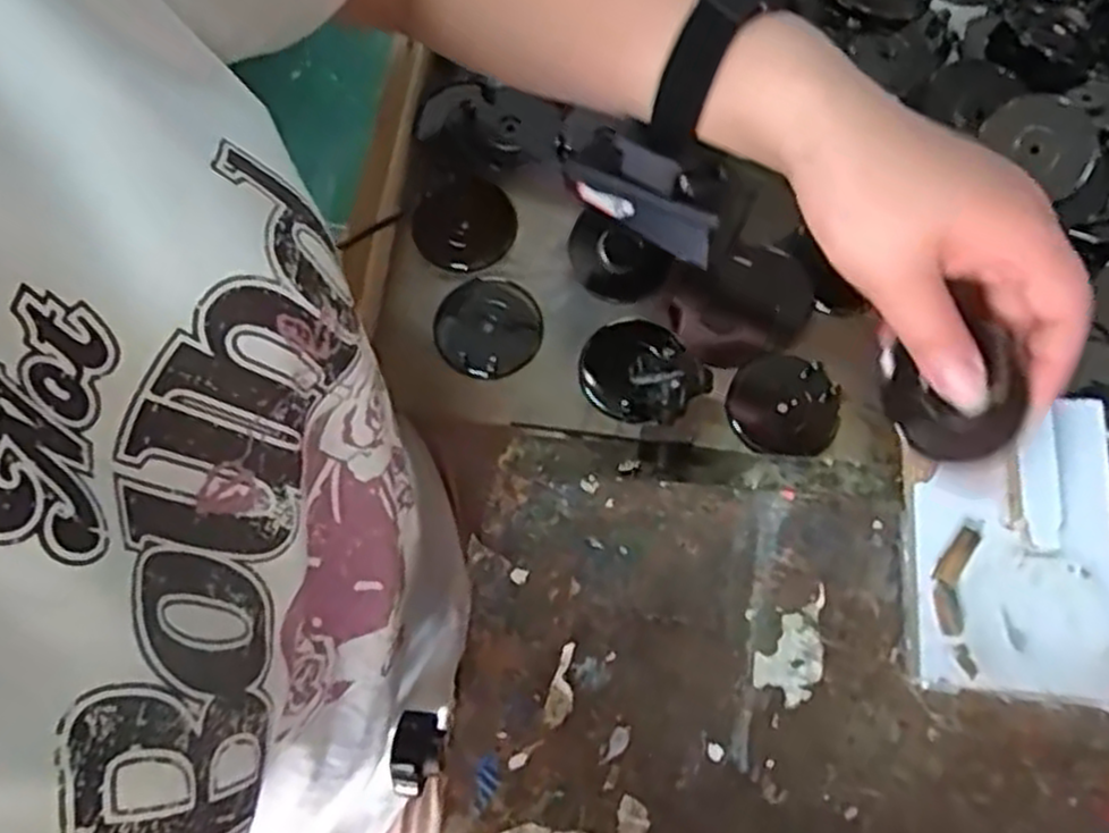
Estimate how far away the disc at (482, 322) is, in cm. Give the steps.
Edges: (433, 329), (544, 329)
Real span: about 5.8 cm
Span in pixels = 544 - 433 = 111 px
Focal length: about 850 px
Depth = focal length * real span / span in pixels = 850 * 5.8 / 111 = 44.4 cm
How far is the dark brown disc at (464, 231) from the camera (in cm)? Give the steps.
Edges: (410, 225), (518, 225)
Real span: about 5.9 cm
Span in pixels = 518 - 410 = 108 px
Depth = focal length * real span / span in pixels = 850 * 5.9 / 108 = 46.4 cm
